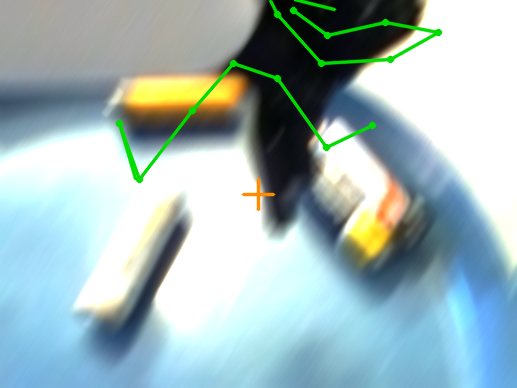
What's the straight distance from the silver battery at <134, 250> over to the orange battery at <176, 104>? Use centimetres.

Approximately 6.5 centimetres.

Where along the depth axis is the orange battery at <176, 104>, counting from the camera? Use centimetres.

Approximately 21.5 centimetres.

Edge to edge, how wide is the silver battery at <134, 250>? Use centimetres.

Approximately 1.4 centimetres.

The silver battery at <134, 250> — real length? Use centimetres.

Approximately 4.9 centimetres.

